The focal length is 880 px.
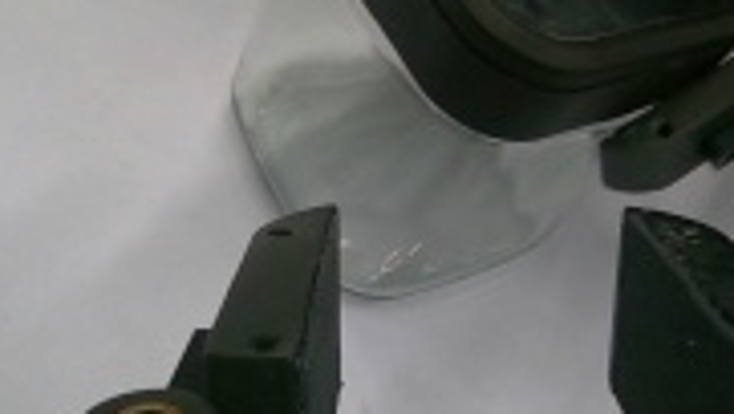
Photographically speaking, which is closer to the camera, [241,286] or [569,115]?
[241,286]

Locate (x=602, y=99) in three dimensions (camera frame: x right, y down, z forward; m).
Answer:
(0.041, -0.019, 0.154)

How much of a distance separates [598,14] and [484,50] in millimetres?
23

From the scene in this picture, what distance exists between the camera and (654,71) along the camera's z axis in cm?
15.7

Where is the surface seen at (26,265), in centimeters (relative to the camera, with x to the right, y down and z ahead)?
(-6.9, 1.2, 18.1)

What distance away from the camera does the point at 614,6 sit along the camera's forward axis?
152mm

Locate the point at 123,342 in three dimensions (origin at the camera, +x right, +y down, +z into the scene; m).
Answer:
(-0.049, 0.028, 0.178)

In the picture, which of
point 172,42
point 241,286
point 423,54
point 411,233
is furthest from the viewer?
point 172,42

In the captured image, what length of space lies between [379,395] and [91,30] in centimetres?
11.3

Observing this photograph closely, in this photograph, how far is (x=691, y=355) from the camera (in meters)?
0.09

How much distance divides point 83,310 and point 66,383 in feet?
0.05

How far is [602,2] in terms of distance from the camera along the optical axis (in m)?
0.15

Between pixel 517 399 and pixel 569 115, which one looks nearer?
pixel 569 115

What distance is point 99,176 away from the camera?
19.8 centimetres

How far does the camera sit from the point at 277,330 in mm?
79

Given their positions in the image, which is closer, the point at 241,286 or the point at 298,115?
the point at 241,286

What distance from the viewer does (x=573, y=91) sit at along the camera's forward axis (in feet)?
0.48

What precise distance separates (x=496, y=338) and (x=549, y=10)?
0.297 feet

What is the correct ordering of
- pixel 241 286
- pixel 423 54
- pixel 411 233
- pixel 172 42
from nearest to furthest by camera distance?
pixel 241 286 → pixel 423 54 → pixel 411 233 → pixel 172 42

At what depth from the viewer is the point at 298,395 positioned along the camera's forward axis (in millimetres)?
76

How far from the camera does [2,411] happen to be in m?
0.16
